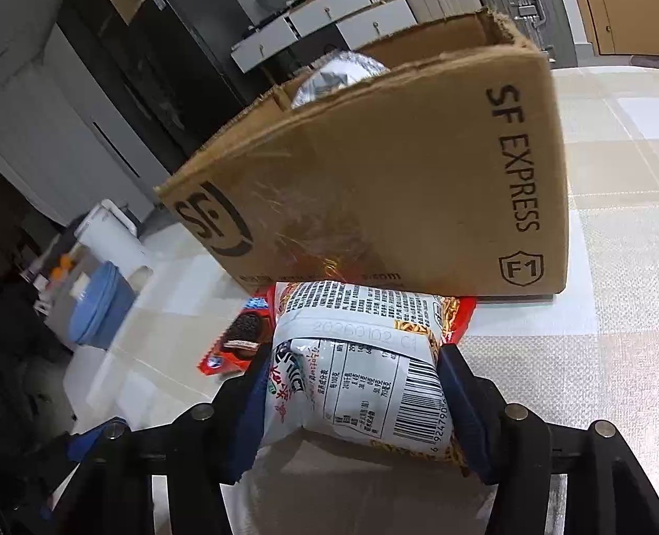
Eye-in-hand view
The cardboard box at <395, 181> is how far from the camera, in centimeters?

11.1 centimeters

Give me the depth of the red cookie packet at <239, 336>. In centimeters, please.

17.8 centimeters

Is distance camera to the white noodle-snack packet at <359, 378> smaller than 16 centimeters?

Yep

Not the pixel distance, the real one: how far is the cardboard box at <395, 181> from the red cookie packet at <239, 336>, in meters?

0.124 meters

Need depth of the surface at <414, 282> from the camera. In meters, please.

0.151 meters

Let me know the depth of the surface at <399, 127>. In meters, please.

0.093 meters

